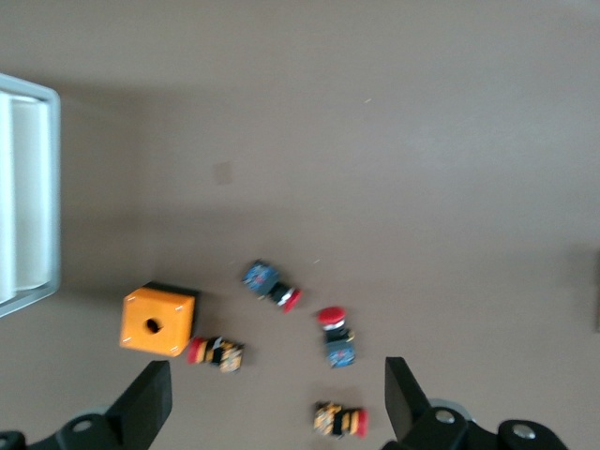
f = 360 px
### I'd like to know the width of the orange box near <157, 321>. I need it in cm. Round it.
roughly 9 centimetres

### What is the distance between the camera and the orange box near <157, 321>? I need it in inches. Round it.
roughly 19 inches

